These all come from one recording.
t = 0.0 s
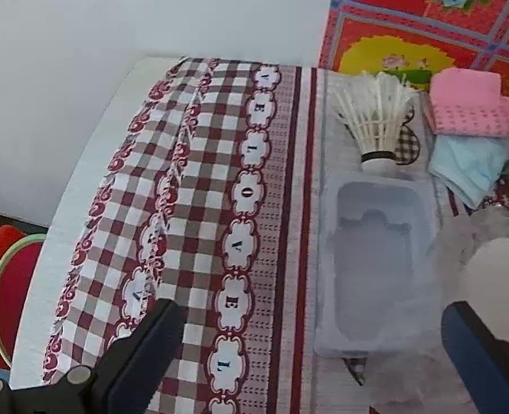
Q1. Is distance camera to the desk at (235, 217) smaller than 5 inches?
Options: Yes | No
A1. No

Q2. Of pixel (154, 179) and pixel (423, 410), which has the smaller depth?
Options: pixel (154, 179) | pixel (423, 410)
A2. pixel (423, 410)

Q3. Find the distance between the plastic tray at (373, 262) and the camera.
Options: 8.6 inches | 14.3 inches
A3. 8.6 inches

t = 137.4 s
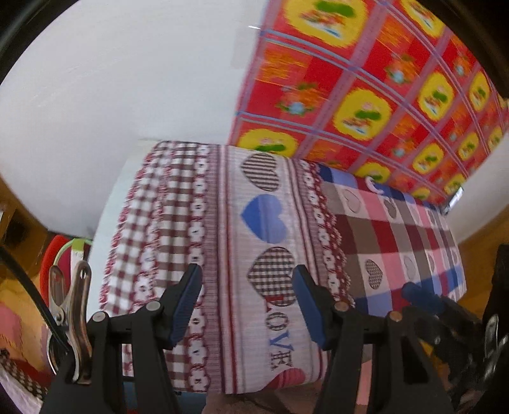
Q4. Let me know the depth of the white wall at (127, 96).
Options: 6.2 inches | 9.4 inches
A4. 9.4 inches

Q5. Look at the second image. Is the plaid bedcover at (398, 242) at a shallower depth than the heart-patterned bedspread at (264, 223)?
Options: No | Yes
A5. No

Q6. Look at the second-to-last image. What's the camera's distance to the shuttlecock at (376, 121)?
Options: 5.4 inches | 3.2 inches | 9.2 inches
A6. 9.2 inches

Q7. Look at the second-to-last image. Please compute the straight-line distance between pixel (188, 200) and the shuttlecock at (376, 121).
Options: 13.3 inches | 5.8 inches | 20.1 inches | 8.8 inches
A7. 5.8 inches

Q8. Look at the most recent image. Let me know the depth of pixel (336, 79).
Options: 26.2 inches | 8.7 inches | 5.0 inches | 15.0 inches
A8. 8.7 inches

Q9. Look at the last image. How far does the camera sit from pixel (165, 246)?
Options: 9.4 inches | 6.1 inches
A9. 9.4 inches

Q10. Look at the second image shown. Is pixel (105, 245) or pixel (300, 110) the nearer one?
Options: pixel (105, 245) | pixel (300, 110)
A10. pixel (105, 245)

